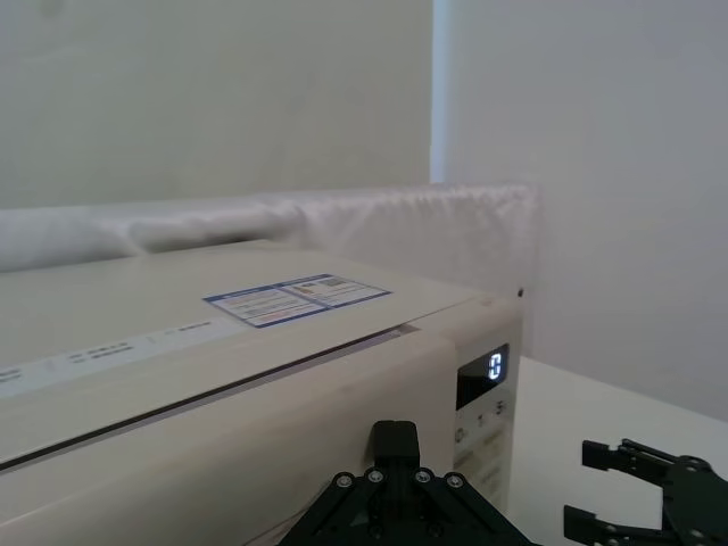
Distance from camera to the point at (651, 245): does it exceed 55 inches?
Nope
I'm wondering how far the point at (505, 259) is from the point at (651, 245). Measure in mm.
Just about 235 millimetres.
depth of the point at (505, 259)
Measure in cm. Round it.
About 83 centimetres from the camera.
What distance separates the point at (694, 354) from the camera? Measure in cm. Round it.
About 73 centimetres.
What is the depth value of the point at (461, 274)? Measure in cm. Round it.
Roughly 75 centimetres.
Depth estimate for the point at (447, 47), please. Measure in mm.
Approximately 896 millimetres.
